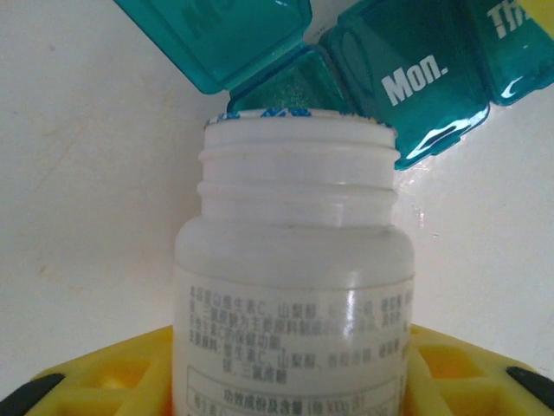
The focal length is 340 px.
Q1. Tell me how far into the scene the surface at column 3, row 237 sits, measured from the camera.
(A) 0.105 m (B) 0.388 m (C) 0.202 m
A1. A

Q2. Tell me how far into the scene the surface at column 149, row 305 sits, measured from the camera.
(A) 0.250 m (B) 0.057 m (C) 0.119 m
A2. C

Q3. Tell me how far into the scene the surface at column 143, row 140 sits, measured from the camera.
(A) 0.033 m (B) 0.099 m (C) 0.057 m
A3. B

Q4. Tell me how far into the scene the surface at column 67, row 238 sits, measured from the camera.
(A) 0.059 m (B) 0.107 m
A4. B

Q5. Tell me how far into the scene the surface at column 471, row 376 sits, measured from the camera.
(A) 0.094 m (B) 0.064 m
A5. B

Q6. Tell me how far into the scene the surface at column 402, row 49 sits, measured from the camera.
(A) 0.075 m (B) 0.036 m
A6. A

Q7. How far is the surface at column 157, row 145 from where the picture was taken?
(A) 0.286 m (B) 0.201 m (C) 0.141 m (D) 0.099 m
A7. D

